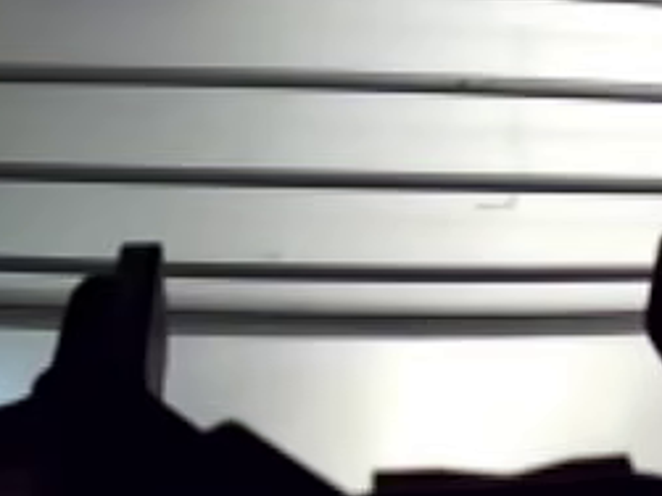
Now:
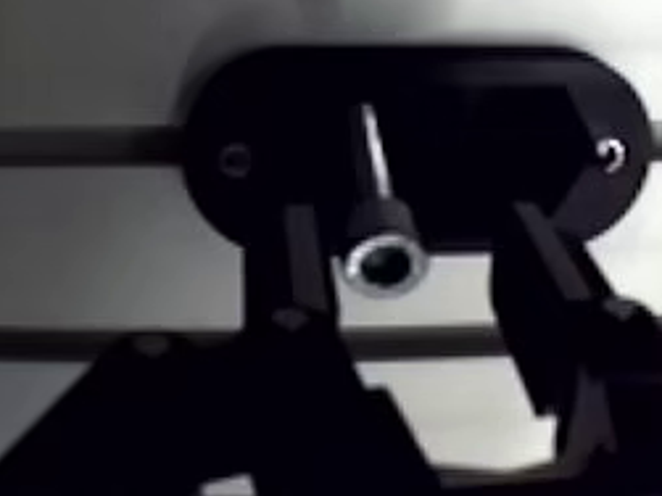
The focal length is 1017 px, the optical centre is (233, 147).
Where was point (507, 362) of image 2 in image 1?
[629, 7]
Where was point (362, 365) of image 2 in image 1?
[553, 0]
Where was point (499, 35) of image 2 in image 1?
out of view
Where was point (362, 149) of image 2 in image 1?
out of view
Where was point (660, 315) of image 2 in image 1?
out of view
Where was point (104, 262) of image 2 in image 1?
out of view
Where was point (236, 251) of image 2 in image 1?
out of view
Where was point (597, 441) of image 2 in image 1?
on the gripper
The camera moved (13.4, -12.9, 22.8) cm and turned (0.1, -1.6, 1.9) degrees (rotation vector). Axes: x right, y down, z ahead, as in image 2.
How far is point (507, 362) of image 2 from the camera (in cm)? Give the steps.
In image 1: (629, 7)
Lens distortion: too large to triangulate
Estimated depth ~ 24.0 cm
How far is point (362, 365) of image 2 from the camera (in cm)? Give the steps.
In image 1: (553, 0)
Lens distortion: too large to triangulate
Estimated depth ~ 23.9 cm
